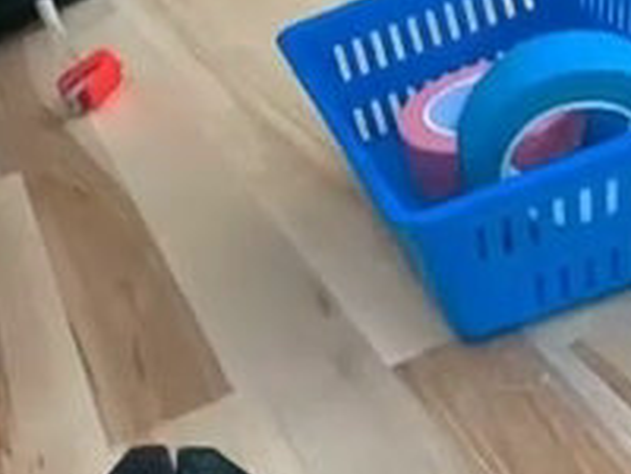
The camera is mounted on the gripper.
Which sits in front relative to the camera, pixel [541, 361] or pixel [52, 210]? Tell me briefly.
It's pixel [541, 361].

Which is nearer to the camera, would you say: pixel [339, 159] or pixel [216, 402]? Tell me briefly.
Pixel [216, 402].

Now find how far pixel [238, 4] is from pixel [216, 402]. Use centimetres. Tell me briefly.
Roughly 34.2 centimeters in a straight line.

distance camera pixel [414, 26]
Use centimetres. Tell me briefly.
About 40.3 centimeters from the camera.

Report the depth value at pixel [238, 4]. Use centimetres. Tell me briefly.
Pixel [238, 4] sits about 60.9 centimeters away.

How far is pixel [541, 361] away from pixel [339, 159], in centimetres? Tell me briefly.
14.9 centimeters

